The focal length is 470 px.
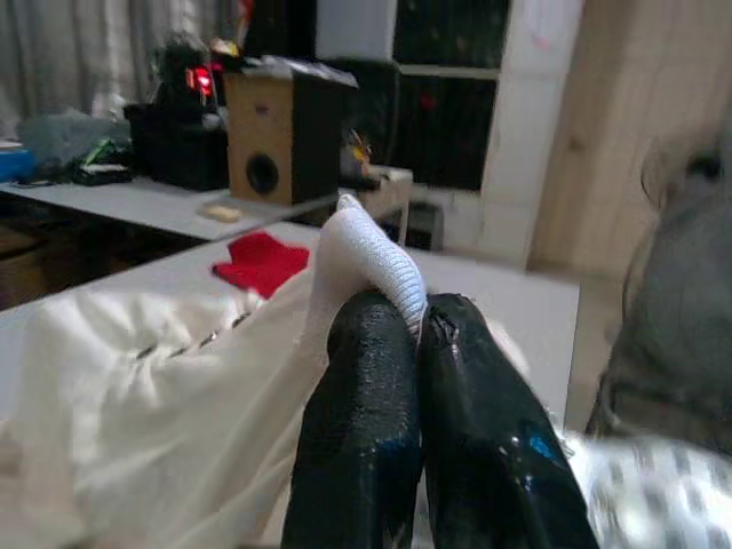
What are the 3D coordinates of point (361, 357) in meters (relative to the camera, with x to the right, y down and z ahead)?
(-0.001, 0.012, 0.067)

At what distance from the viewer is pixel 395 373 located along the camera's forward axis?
2.60 inches

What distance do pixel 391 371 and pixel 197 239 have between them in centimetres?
90.5

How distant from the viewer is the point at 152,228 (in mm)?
918

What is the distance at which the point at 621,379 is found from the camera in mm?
814

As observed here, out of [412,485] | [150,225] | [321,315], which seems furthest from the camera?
[150,225]

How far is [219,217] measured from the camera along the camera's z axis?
39.33 inches

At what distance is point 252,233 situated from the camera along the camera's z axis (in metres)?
0.85

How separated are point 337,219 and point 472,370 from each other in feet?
0.15

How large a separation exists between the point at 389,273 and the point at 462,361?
0.02 meters

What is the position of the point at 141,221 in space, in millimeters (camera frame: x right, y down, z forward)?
(-463, -111, 939)

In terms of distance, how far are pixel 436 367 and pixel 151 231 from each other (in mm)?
965

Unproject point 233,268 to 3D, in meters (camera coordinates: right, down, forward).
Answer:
(-0.231, -0.013, 0.789)

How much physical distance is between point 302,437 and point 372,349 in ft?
0.05

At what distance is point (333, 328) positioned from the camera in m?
0.08

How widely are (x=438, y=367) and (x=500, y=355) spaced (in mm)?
11

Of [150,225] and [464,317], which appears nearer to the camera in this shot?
[464,317]

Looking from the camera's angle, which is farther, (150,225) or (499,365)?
(150,225)

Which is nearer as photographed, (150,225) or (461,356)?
(461,356)

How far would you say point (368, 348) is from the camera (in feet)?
0.23

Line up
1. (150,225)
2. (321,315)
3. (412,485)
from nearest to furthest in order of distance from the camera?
(412,485), (321,315), (150,225)

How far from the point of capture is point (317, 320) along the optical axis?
0.12 m

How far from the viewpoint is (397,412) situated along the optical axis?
0.200ft
